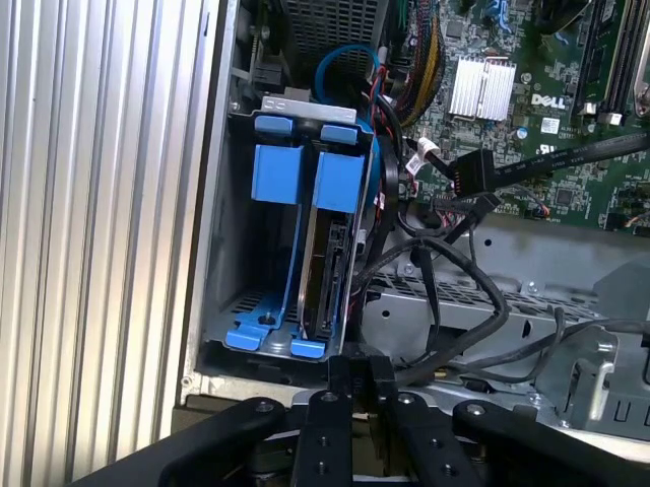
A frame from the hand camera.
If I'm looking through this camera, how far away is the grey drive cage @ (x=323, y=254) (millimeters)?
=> It's roughly 197 millimetres from the lens.
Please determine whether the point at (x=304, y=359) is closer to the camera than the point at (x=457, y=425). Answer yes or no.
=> No
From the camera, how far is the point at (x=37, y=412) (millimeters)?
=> 369 millimetres, roughly.
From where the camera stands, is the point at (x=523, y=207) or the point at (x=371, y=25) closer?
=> The point at (x=371, y=25) sits closer.
